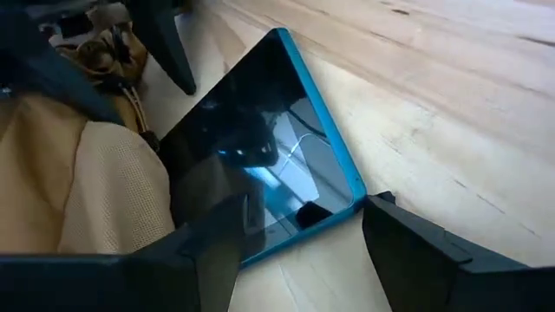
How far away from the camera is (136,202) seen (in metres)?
0.143

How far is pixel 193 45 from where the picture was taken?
0.206 meters

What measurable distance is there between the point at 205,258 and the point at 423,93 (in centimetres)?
9.2

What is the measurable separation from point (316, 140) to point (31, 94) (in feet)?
0.517

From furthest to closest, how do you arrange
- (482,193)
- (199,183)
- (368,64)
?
(199,183)
(368,64)
(482,193)

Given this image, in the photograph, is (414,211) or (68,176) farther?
(68,176)

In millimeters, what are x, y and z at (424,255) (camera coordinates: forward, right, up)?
(67, 35, -23)

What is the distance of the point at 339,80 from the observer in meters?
0.124

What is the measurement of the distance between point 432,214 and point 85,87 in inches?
7.29

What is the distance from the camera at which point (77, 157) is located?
0.150 metres

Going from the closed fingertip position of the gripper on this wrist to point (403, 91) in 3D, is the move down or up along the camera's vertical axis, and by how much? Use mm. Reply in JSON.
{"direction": "up", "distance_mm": 45}

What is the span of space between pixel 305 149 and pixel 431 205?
0.175 feet

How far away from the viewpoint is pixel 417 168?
9.8 centimetres

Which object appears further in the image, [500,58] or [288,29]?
[288,29]

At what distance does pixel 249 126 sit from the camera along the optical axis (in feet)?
0.481

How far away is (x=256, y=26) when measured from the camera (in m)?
0.167

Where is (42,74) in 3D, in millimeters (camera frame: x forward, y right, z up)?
(146, -126, 45)

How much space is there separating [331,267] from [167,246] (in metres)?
0.070

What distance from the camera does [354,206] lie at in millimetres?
107

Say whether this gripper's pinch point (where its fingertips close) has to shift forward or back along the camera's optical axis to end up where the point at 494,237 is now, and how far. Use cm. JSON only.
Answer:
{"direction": "back", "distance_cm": 2.7}

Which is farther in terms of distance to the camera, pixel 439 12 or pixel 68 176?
pixel 68 176

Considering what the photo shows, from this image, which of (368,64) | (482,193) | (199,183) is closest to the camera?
(482,193)

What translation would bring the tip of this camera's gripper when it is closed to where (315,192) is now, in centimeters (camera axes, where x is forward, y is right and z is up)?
(0.8, 0.5, 0.5)

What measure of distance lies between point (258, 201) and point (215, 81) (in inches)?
3.53

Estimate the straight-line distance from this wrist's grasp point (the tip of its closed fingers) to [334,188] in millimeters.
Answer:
14

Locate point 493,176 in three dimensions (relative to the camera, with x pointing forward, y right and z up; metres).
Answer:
(0.085, 0.065, -0.005)

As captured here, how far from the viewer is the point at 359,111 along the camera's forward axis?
11.6 cm
